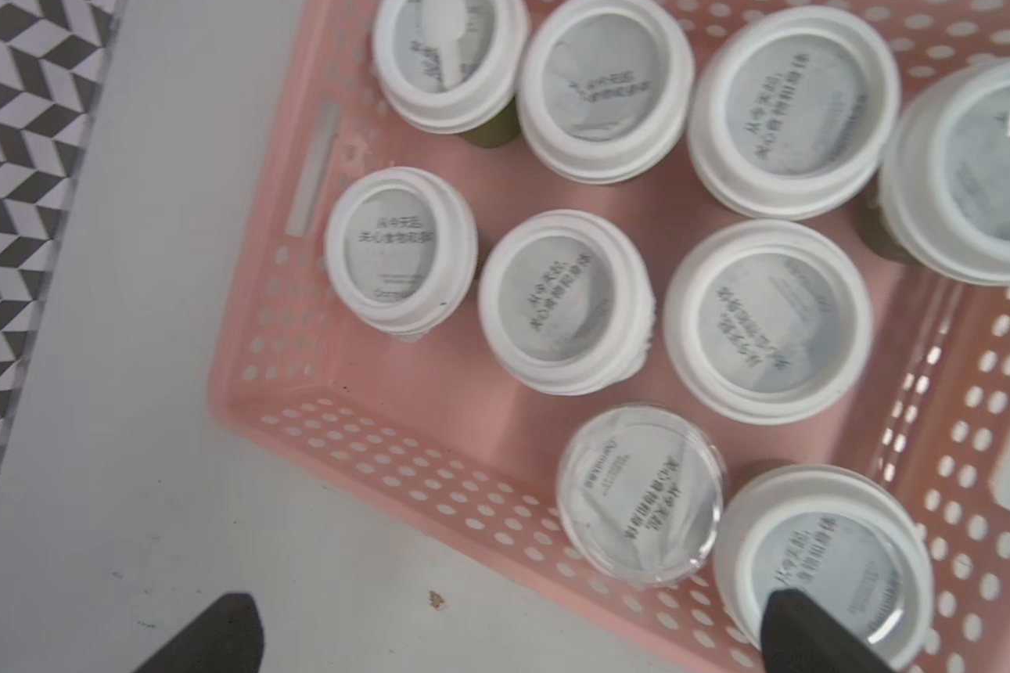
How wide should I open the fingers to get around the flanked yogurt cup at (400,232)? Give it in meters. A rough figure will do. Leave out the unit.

0.08

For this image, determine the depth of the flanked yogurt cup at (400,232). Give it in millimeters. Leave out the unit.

241

